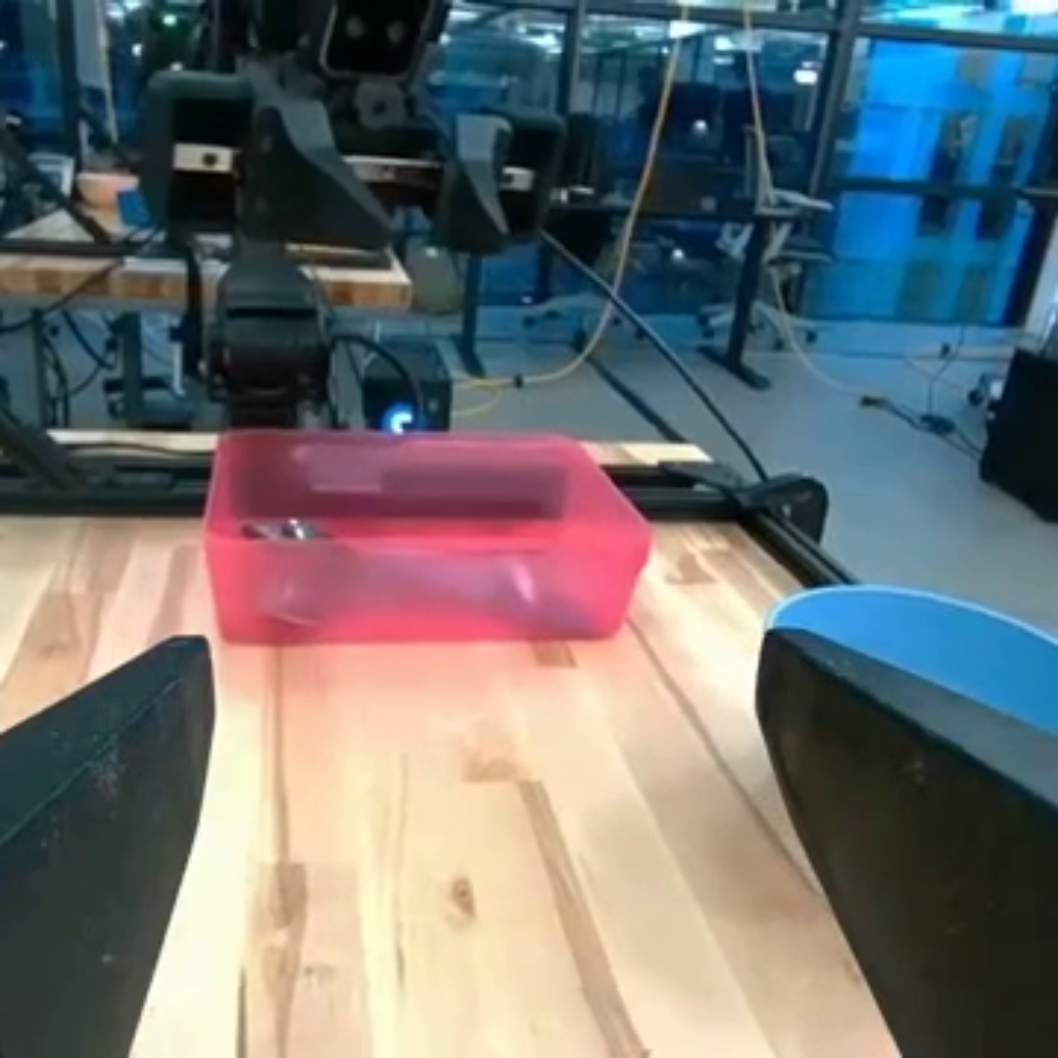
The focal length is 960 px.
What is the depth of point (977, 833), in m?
0.078
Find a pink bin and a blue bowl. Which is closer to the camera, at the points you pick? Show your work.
Pink bin: at (401, 553), depth: about 51.8 cm
Blue bowl: at (968, 648), depth: about 46.4 cm
Depths: 46.4 < 51.8
Closer: blue bowl
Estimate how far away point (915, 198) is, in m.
4.679
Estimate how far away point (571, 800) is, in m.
0.430
